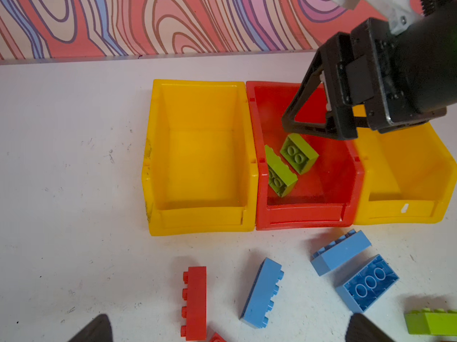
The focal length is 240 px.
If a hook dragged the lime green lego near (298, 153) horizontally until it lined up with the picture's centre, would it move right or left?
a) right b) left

b) left

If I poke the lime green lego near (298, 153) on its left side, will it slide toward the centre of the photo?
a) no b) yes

a) no

